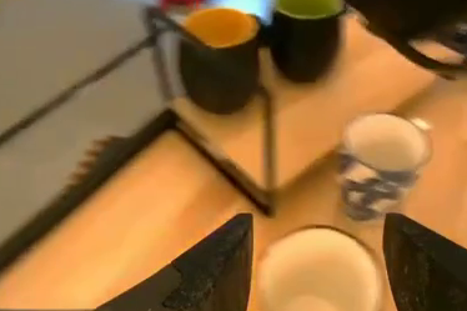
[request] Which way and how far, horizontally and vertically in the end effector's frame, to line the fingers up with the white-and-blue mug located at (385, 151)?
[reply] Right 3.9in; down 3.2in
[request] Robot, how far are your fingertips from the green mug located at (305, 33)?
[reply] 16.8in
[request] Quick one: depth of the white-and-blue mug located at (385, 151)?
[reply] 16.5in
